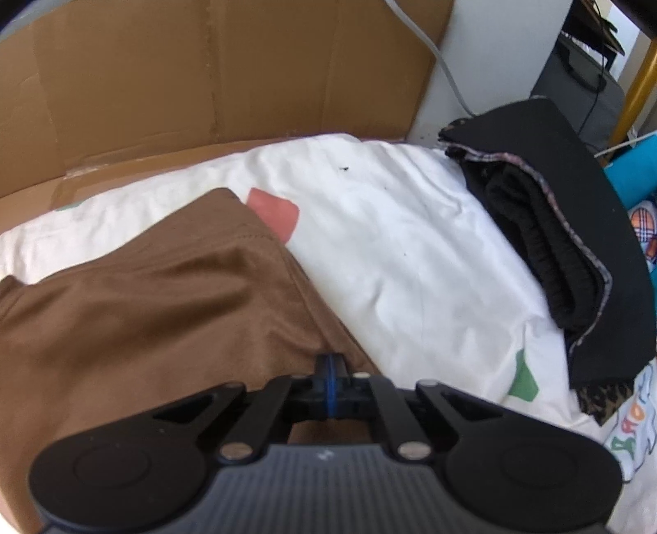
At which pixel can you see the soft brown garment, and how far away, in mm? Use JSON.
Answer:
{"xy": [136, 312], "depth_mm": 150}

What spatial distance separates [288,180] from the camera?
237 mm

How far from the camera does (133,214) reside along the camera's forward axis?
7.82 inches

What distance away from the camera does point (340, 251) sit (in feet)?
0.680

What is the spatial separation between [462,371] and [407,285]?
6.8 centimetres

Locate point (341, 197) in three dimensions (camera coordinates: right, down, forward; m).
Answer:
(0.012, -0.072, 0.234)

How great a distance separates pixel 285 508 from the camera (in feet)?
0.141

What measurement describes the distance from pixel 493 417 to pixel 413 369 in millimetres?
101

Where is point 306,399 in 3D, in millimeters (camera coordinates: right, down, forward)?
(-6, 36, 93)

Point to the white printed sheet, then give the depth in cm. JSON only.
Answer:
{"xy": [403, 255], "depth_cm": 21.3}

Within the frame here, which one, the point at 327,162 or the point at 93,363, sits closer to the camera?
the point at 93,363

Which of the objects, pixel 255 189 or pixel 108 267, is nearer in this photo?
pixel 108 267

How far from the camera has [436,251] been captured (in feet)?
0.720

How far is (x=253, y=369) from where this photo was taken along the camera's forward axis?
14.5 cm

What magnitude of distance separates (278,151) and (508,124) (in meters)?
0.207

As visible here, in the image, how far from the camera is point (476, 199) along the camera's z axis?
0.261 meters

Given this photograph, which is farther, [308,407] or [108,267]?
[108,267]

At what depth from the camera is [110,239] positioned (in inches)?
7.21
